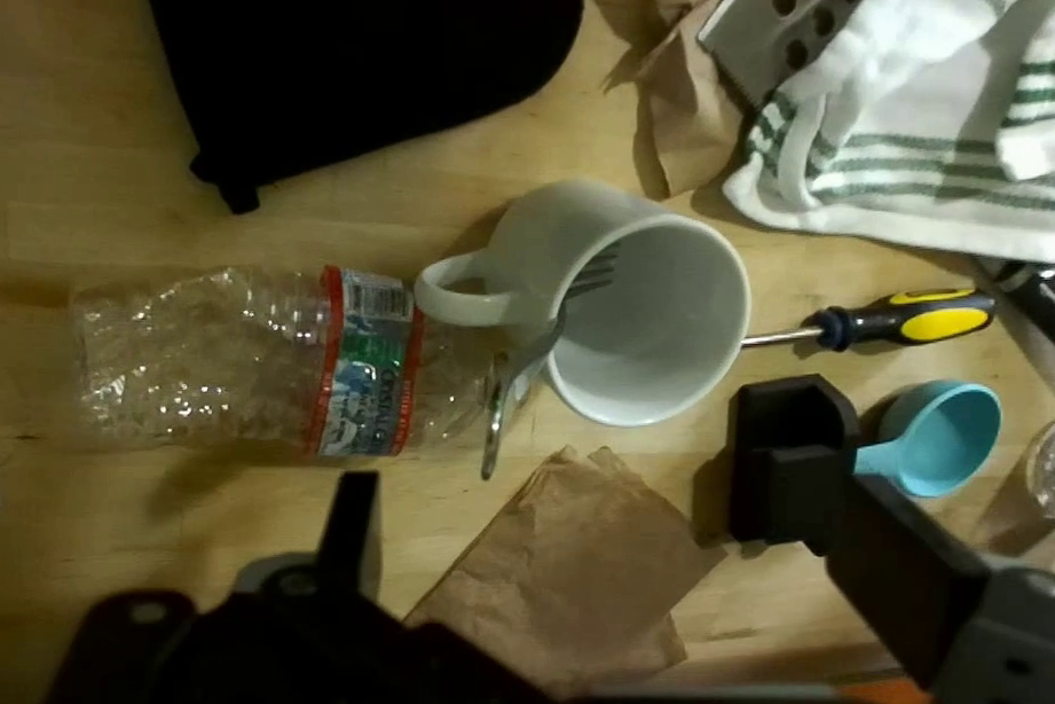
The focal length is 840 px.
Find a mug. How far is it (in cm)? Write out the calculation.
Pixel: (645, 353)
Edge pixels: (498, 225), (726, 372)
Span in pixels = √((726 − 498)² + (372 − 225)²) = 271 px
Physical span ≈ 10.8 cm
Distance from the camera = focal length × physical span / span in pixels = 840 × 10.8 / 271 = 33.5 cm
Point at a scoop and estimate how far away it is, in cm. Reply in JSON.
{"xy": [945, 416], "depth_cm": 48.7}
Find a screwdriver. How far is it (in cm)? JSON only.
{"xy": [924, 317], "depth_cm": 43.3}
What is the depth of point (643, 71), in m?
0.35
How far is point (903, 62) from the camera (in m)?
0.35
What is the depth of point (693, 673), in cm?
54.6
